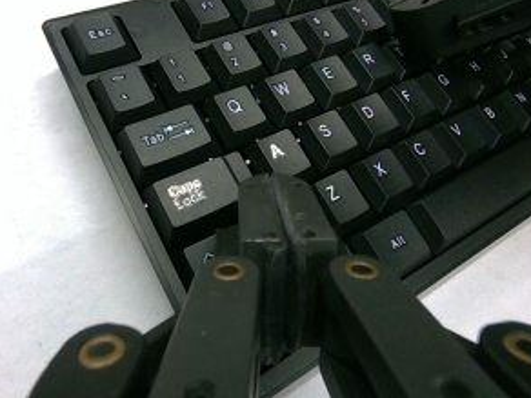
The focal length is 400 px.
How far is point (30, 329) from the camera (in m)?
0.10
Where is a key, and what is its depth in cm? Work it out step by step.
Position in the image: (164, 142)
Edge pixels: (126, 160), (203, 127)
Size in pixels = √((203 - 126)² + (160 - 127)²) = 84 px
Physical size ≈ 2.4 cm
Distance = focal length × physical size / size in pixels = 400 × 2.4 / 84 = 11.4 cm
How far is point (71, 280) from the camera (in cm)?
11.2
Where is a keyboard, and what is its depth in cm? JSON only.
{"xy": [244, 75], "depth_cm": 12.9}
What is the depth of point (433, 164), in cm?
12.9
